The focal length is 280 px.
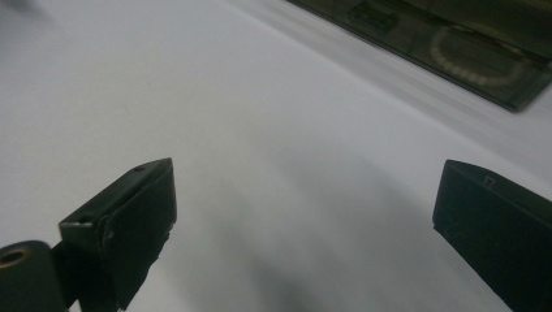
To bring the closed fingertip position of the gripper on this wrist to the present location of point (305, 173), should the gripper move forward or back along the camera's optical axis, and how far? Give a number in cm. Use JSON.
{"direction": "forward", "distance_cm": 5.0}

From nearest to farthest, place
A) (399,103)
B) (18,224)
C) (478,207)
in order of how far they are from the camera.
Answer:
(478,207), (18,224), (399,103)

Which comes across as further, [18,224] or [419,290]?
[18,224]

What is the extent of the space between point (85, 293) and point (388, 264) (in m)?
0.12

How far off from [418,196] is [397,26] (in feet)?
0.41

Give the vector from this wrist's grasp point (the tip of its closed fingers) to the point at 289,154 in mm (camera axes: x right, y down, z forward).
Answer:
(0, -8, 58)

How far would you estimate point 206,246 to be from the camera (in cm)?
14.2

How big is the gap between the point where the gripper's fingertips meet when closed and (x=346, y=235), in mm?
53

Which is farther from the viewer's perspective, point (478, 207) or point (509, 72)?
point (509, 72)

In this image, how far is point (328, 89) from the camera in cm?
19.9

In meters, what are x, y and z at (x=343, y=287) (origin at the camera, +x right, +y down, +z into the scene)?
(0.031, 0.061, 0.129)

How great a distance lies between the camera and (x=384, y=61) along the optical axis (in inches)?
8.38

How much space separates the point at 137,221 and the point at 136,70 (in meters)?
0.19

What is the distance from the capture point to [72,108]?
7.78 inches

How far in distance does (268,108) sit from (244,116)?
1.8cm

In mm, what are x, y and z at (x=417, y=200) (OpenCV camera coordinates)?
(76, 24, 151)

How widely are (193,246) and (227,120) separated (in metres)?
0.08

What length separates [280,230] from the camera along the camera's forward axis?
0.14m

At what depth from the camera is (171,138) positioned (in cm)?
18.0

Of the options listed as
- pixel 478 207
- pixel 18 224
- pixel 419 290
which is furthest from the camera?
pixel 18 224

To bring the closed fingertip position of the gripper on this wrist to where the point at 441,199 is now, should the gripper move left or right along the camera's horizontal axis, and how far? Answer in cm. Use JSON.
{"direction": "right", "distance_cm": 4.2}

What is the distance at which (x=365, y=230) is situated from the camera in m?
0.14

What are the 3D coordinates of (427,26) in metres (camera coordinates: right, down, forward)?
(0.101, -0.086, 0.187)

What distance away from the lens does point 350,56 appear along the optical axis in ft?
0.71

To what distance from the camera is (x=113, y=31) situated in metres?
0.25

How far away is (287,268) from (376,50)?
0.583ft
